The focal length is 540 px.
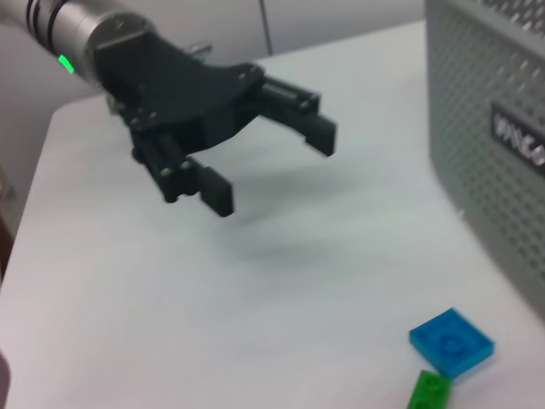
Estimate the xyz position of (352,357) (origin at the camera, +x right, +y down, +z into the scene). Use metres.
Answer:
(0.046, 0.088, 0.311)

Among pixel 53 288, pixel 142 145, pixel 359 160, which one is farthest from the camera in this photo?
pixel 359 160

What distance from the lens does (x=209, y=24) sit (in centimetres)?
71.1

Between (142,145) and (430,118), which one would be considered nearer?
(142,145)

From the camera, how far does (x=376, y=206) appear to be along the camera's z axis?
1.368ft

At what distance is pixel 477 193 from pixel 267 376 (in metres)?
0.171

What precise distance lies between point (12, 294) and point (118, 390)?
0.458 feet

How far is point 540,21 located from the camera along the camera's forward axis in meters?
0.424

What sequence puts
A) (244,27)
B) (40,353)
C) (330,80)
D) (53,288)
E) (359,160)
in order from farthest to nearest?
1. (244,27)
2. (330,80)
3. (359,160)
4. (53,288)
5. (40,353)

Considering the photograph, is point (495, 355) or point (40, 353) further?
point (40, 353)

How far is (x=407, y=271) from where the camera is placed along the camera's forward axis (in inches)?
14.03

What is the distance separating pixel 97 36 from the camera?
13.64 inches

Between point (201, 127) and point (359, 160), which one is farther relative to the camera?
point (359, 160)

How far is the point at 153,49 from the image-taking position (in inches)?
13.62

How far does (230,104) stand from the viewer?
306 mm

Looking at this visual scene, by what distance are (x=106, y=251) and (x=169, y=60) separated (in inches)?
6.75

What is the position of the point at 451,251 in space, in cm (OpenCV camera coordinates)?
(12.0, 3.2, 36.5)

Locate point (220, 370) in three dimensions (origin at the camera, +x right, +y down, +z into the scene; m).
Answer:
(-0.030, 0.097, 0.320)

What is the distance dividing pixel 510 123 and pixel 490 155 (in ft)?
0.118

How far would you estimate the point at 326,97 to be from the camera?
1.902 ft

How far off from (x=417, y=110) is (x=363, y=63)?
135 mm

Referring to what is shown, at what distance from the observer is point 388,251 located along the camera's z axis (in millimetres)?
374

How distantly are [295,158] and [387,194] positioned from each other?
10.1 cm
